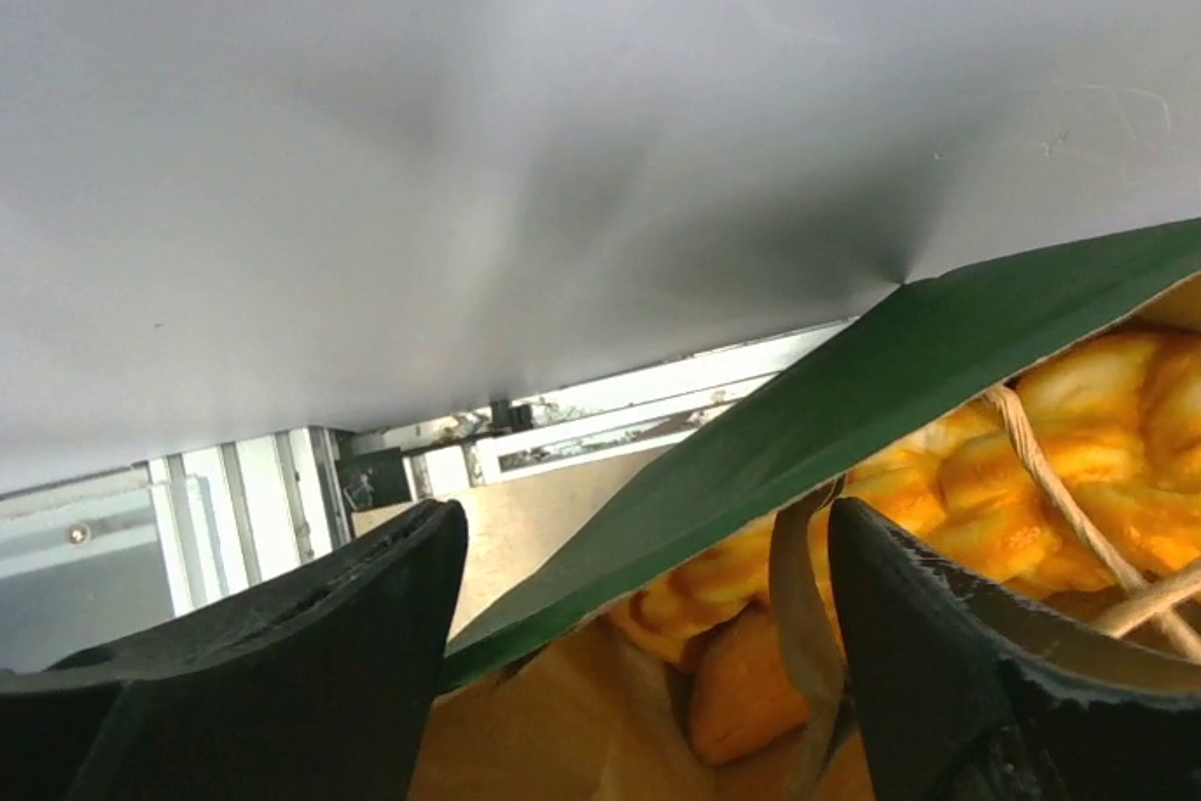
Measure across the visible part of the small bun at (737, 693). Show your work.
Real size ≈ 4.7 cm
Edges: (715, 635), (760, 751)
Size in pixels = √((760 - 715)² + (751 - 635)²) = 124 px
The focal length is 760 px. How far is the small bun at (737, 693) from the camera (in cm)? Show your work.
Depth = focal length · real size / size in pixels = 760 · 4.7 / 124 = 28.8 cm
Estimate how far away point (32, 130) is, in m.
0.092
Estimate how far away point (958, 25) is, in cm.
12.1
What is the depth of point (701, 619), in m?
0.283
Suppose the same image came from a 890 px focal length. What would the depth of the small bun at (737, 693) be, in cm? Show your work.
Depth = focal length · real size / size in pixels = 890 · 4.7 / 124 = 33.7 cm
